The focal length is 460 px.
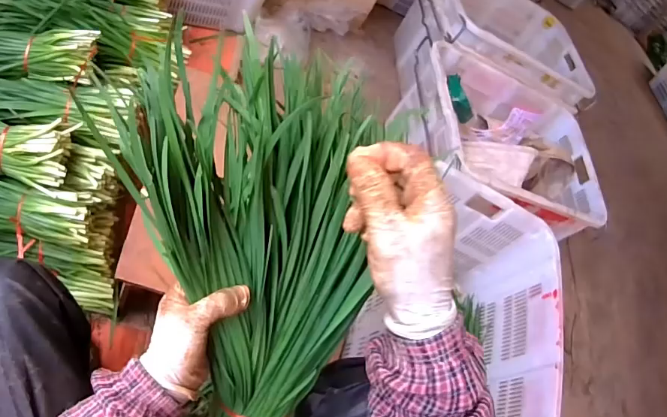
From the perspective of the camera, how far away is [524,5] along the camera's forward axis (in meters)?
1.670

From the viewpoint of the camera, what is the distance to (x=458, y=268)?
51.11 inches

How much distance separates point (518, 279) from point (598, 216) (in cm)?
38.4

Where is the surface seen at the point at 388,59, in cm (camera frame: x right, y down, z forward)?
(22.8, -57.6, 173.6)

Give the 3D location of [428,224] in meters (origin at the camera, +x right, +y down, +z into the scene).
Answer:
(0.063, 0.011, 0.301)

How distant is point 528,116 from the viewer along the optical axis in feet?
4.345

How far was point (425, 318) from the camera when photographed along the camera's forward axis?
30.9 cm

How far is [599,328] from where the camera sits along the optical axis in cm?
181.3

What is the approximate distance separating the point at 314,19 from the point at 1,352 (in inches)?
55.51

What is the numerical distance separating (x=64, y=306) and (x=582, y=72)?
1.789 m

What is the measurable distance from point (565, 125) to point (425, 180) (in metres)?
1.446

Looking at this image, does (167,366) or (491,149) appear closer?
(167,366)

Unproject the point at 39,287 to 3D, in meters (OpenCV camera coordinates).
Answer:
(-0.326, 0.096, 0.437)

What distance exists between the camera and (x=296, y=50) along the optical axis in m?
1.463

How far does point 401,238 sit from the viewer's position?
0.297 metres

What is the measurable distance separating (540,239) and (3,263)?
113.0 cm

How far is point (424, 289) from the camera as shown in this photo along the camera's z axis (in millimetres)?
305

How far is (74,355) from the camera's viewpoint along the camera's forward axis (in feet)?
1.564

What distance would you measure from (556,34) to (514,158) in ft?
3.020

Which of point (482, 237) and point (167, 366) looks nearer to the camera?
point (167, 366)
